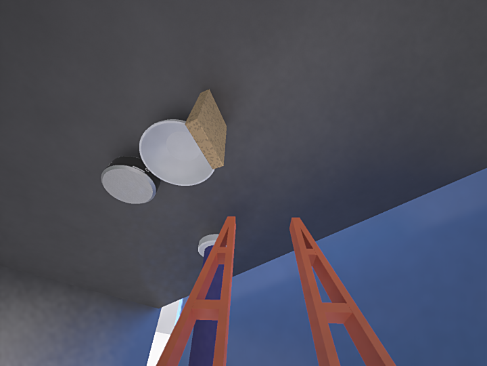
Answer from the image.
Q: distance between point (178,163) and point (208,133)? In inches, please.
5.9
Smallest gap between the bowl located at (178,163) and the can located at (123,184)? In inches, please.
0.6
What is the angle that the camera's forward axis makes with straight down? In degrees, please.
40
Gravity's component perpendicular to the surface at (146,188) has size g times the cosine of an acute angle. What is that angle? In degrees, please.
0
